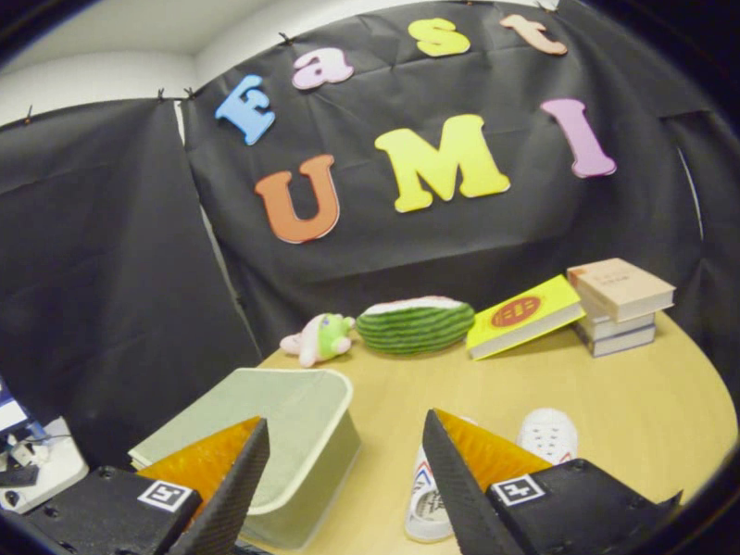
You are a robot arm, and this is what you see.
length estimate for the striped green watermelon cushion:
284 mm.
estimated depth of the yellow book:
565 mm.
